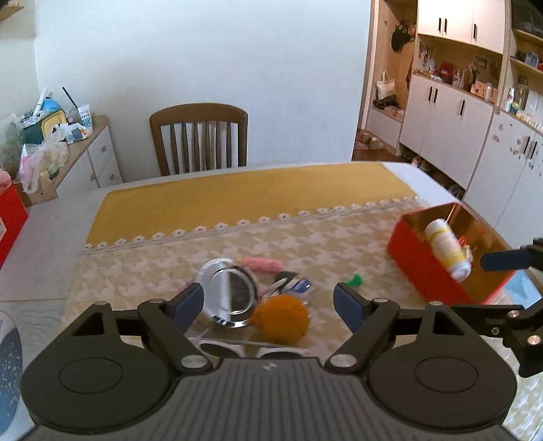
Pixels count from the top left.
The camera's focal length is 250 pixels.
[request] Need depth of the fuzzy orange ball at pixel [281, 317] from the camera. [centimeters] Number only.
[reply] 24.2
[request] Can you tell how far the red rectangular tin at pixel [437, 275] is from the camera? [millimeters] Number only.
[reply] 274
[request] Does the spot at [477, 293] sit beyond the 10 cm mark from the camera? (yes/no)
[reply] Yes
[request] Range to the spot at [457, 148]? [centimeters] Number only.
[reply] 167.2
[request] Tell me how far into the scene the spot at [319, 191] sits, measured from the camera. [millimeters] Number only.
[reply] 496
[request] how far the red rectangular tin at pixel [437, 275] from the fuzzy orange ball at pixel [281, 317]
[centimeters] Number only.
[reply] 21.2
